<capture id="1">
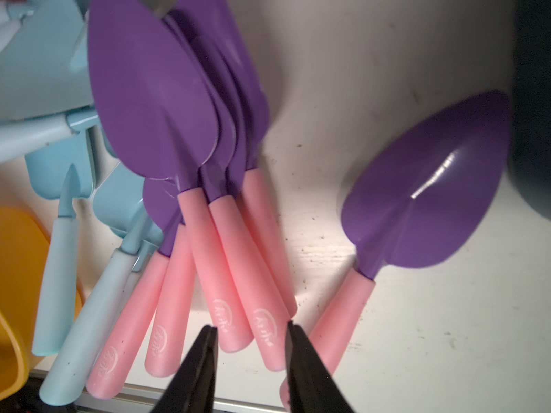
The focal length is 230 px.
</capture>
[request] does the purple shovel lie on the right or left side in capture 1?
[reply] right
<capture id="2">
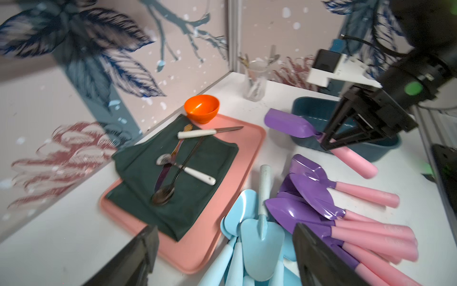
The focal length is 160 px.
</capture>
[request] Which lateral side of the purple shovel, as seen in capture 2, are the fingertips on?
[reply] left
